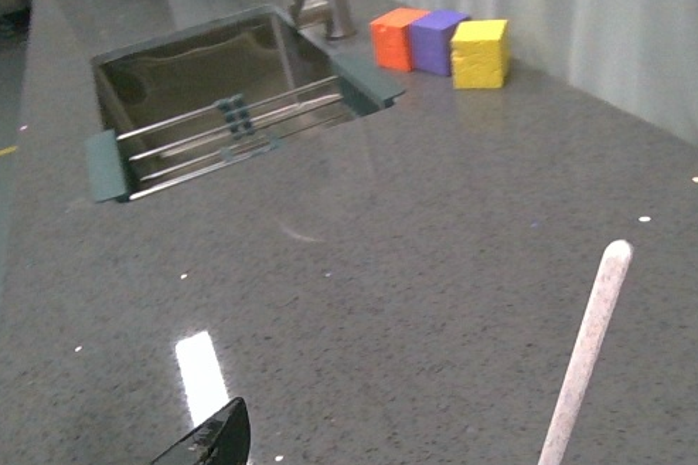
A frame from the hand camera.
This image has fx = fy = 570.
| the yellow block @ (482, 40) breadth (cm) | 7 |
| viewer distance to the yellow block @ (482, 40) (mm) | 654 |
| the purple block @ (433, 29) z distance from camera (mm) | 698 |
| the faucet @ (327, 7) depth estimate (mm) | 868 |
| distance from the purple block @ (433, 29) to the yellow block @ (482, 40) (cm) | 8 |
